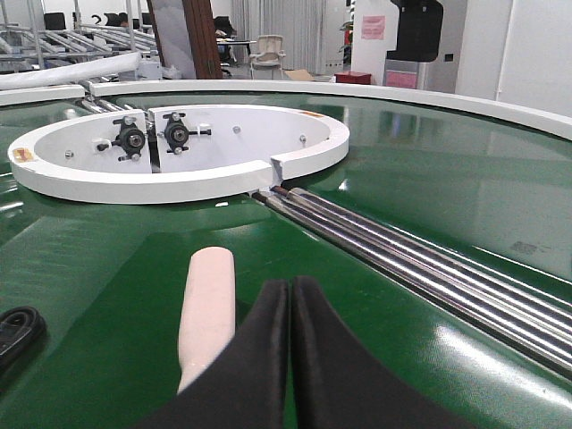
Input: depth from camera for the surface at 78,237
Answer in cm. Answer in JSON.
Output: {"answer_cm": 53.4}
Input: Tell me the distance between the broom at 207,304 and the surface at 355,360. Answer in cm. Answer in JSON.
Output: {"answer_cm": 24.6}
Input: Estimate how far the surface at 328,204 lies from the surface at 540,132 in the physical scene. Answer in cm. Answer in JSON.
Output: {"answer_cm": 71.0}
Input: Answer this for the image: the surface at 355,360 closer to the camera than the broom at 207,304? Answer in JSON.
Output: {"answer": true}
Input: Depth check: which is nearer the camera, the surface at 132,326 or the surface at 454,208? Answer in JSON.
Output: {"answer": "surface at 132,326"}
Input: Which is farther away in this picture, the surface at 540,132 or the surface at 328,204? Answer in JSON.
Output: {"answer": "surface at 540,132"}
